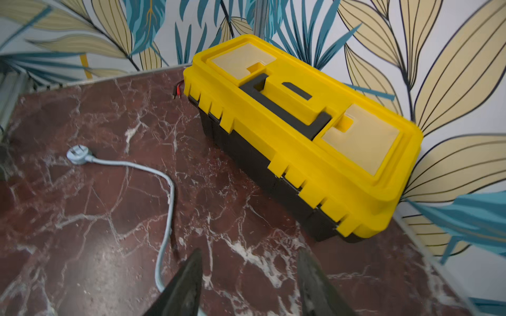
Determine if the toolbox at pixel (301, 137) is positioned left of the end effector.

No

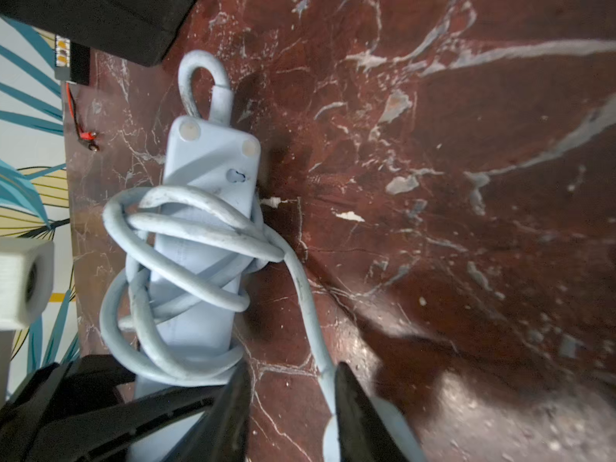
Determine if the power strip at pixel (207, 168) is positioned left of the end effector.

Yes

